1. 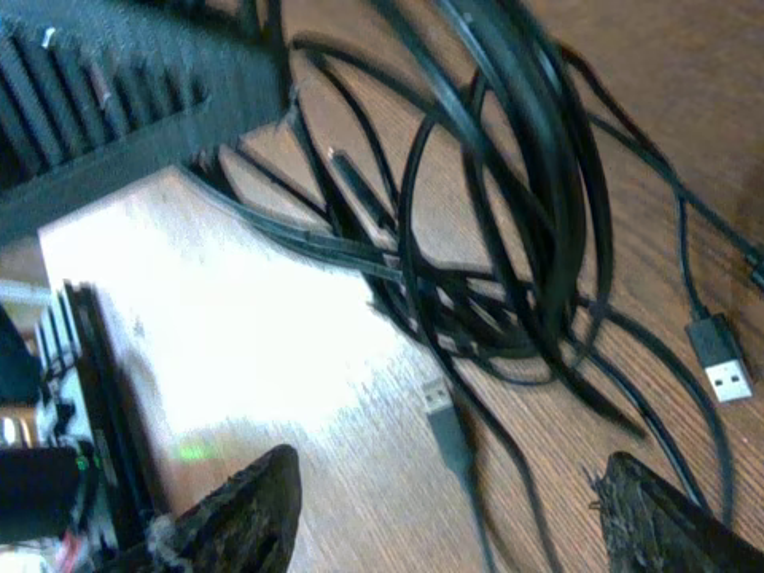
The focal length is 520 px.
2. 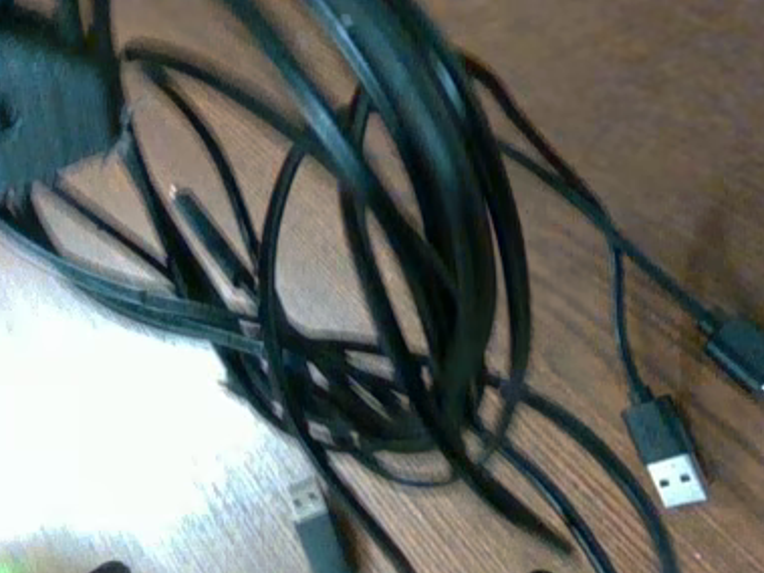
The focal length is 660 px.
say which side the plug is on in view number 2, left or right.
right
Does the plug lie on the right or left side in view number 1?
right
